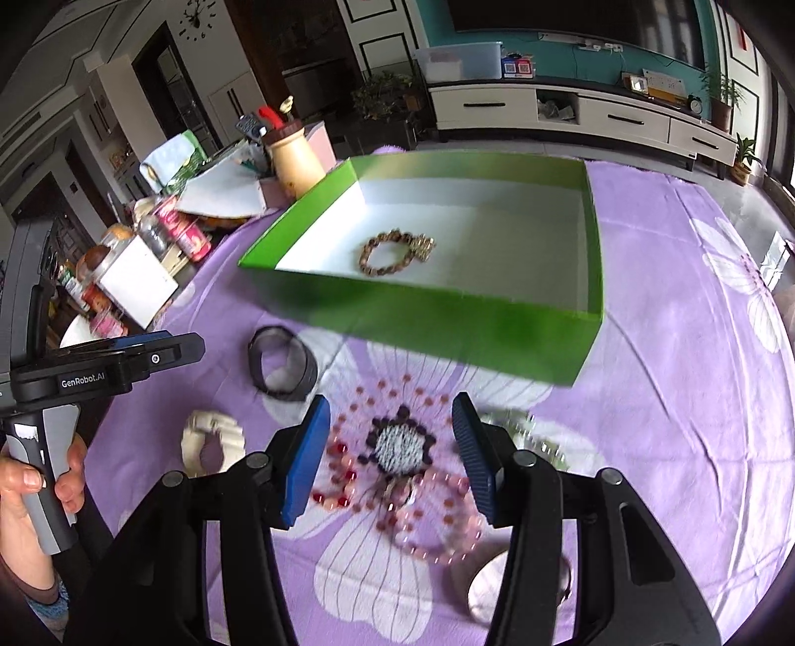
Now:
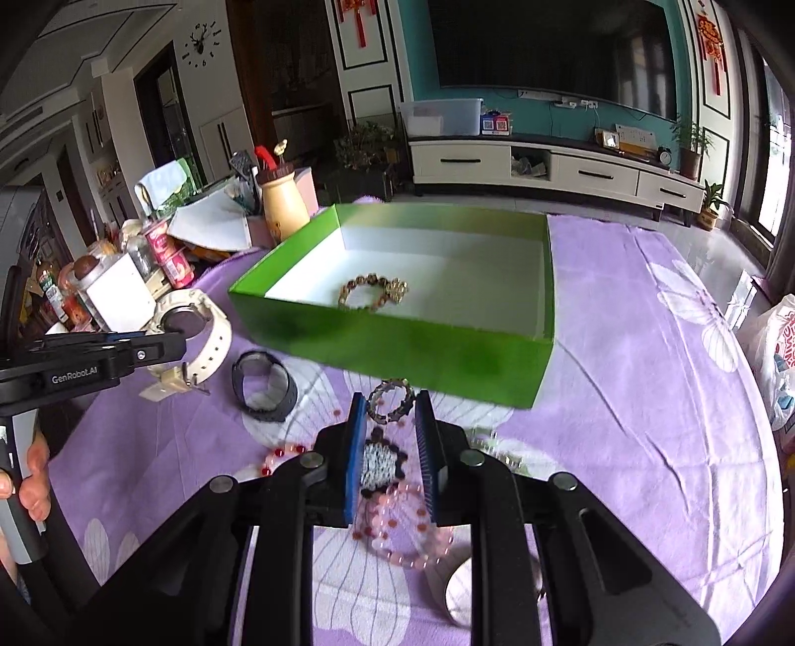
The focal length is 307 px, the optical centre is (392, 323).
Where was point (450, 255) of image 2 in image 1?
[480, 205]
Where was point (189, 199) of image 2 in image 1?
[199, 169]
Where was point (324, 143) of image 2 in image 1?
[341, 97]
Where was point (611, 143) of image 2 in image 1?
[639, 88]
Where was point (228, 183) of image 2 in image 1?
[237, 147]
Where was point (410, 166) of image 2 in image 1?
[432, 113]
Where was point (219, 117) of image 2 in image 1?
[228, 83]
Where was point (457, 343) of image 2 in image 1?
[491, 317]
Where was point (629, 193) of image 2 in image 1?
[661, 140]
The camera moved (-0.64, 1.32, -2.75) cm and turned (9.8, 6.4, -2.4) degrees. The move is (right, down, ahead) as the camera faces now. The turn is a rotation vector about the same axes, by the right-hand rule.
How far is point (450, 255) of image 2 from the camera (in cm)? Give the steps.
Same point in image 1: (480, 205)
Lens distortion: too large to triangulate
Estimated depth ~ 37.4 cm
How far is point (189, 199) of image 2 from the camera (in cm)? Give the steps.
Same point in image 1: (199, 169)
Lens distortion: too large to triangulate
Estimated depth ~ 53.3 cm
